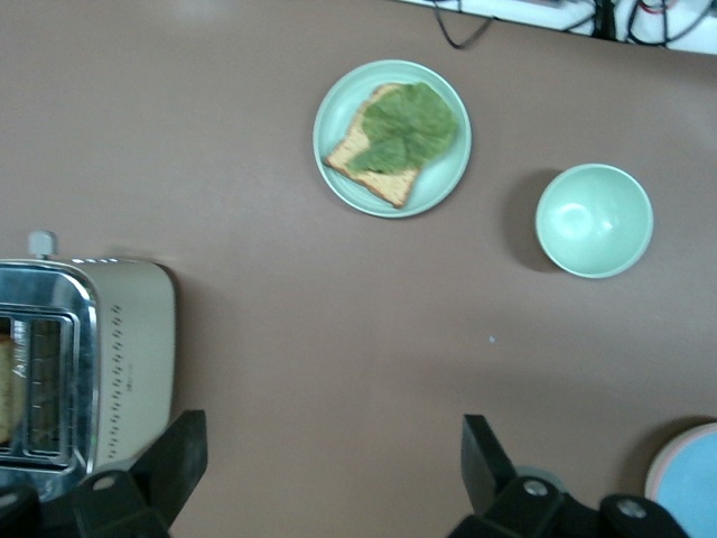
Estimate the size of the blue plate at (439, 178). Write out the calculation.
True size ≈ 20.0 cm
Opposite edges: (392, 59), (392, 216)
Apparent size = 216 - 59 = 157 px
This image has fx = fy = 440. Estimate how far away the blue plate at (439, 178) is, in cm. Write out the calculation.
Depth = focal length * true size / apparent size = 440 * 20.0 / 157 = 56.1 cm
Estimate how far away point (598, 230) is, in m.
0.550
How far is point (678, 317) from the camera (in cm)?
56.1
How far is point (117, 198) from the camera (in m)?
0.597
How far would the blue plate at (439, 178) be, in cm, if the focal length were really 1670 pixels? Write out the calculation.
Depth = focal length * true size / apparent size = 1670 * 20.0 / 157 = 212.7 cm
